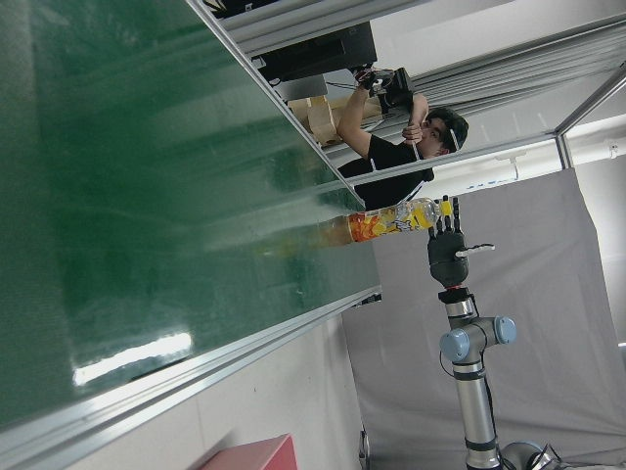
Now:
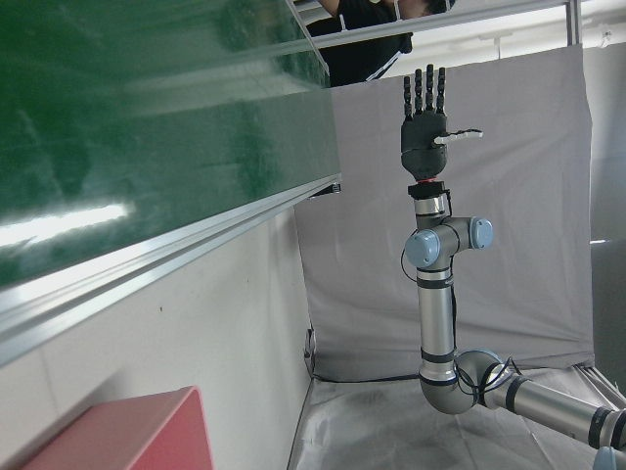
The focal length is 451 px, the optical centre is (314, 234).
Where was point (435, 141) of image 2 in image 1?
[456, 255]
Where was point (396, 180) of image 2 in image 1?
[429, 288]
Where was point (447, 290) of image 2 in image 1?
[481, 381]
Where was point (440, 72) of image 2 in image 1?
[454, 201]
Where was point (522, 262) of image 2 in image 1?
[556, 358]
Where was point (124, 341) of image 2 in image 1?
[235, 409]
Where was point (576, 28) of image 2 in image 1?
[567, 156]
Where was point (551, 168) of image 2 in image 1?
[567, 271]
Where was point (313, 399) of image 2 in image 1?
out of view
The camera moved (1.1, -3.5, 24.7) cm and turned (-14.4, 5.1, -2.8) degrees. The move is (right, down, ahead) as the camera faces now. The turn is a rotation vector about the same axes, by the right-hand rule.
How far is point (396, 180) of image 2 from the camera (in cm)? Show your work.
Same point in image 1: (429, 288)
Lens distortion: small
With the camera's turn undone = (429, 288) rotated by (14.4, -5.1, 2.8) degrees = (387, 179)
Parallax in x = 387 − 396 = -9 px, too small to triangulate
Depth by eye ≈ 147.6 cm
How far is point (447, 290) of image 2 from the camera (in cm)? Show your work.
Same point in image 1: (481, 381)
Lens distortion: small
With the camera's turn undone = (481, 381) rotated by (14.4, -5.1, 2.8) degrees = (426, 267)
Parallax in y = 267 − 290 = -23 px
Pixels from centre = 267 − 234 = 33 px
Depth = (focal length × move down − pixels from centre × move ahead) / parallax = (451 × (-3.5) − 33 × 24.7) / (-23) = (-1578.5 − 815.1) / (-23) = -2393.6 / (-23) = 104.1 cm
